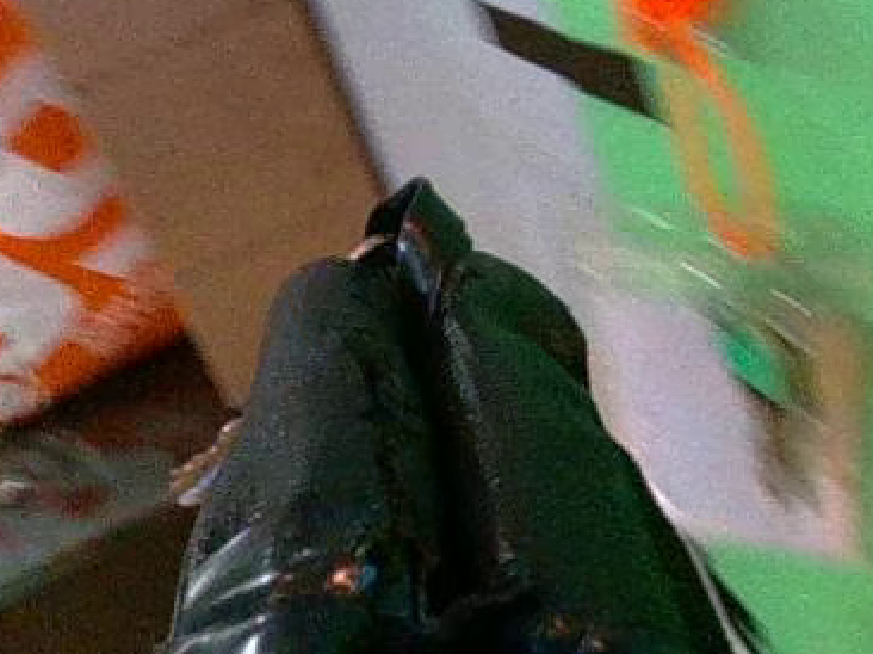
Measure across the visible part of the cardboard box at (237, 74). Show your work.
Real span ≈ 15.6 cm
Endpoints: (100, 137), (321, 37)
Span in the image = √((321 − 100)² + (137 − 37)²) = 243 px
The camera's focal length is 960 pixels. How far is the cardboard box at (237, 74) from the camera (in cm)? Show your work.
Depth = focal length × real span ÷ span in the image = 960 × 15.6 ÷ 243 = 61.6 cm
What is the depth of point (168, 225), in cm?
64.0
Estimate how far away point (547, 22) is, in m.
0.28
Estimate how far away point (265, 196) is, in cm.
64.0
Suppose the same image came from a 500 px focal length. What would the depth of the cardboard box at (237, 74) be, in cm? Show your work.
Depth = focal length × real span ÷ span in the image = 500 × 15.6 ÷ 243 = 32.1 cm
